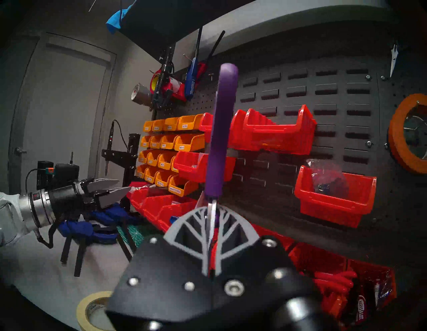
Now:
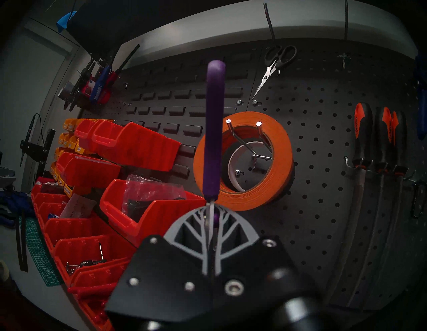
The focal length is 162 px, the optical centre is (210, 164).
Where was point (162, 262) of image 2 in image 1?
on the gripper
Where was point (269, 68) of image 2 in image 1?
[392, 50]
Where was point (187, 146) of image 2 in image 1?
[323, 125]
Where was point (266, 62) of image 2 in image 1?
[388, 45]
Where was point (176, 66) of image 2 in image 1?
[275, 46]
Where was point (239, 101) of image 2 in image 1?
[368, 76]
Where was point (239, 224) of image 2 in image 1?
on the gripper
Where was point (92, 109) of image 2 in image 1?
[170, 108]
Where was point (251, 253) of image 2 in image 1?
on the gripper
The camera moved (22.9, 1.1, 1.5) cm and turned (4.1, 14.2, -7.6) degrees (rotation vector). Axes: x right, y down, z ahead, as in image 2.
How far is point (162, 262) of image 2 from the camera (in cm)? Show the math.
Match in image 1: it moves with the camera, so can't triangulate
Depth ≈ 6.4 cm
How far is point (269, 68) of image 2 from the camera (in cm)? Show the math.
Match in image 1: (392, 50)
Lens distortion: too large to triangulate
Depth ≈ 27.7 cm
